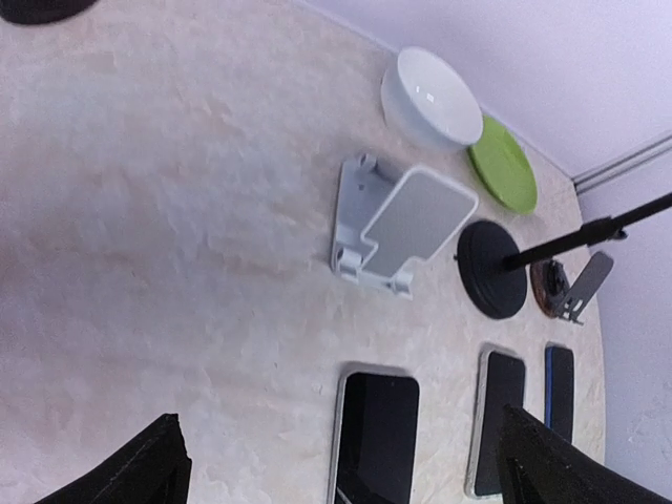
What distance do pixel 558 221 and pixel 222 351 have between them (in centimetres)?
55.6

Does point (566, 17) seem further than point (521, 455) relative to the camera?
Yes

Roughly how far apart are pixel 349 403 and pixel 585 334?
1.496ft

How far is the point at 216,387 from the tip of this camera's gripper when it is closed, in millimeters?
145

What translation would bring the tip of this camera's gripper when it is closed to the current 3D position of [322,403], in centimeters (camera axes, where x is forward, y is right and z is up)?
(15.1, -1.1, -5.5)

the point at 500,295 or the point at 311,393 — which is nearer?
the point at 311,393

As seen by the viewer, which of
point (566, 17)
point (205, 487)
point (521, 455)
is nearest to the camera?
point (521, 455)

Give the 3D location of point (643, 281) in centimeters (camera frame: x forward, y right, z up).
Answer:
(54.0, 58.6, -5.6)

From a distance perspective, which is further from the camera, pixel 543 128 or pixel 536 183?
pixel 543 128

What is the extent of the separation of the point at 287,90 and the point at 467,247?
9.27 inches

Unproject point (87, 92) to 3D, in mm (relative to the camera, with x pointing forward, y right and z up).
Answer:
(220, -190, 121)

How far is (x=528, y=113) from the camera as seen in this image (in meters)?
0.55

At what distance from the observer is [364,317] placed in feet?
0.94

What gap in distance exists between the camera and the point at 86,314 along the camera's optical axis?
185mm

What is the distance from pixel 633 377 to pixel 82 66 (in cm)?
89.2

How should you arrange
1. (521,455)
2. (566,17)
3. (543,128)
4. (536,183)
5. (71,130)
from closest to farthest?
(521,455) → (71,130) → (566,17) → (536,183) → (543,128)

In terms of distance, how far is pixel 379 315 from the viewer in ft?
0.97

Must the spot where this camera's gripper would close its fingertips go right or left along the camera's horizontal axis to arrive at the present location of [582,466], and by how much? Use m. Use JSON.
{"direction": "right", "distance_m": 0.051}

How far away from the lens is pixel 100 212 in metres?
0.21

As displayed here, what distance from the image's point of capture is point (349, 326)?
277 mm

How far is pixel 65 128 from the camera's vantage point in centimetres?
20.5

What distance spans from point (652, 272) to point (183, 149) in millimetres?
772

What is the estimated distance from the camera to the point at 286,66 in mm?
329

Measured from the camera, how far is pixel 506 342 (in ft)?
1.22

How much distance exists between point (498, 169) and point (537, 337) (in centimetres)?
22.4

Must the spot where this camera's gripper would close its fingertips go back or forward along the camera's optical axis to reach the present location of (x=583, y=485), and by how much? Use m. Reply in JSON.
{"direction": "back", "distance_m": 0.042}

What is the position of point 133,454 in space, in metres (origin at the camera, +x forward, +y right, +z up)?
(0.069, -0.048, -0.047)
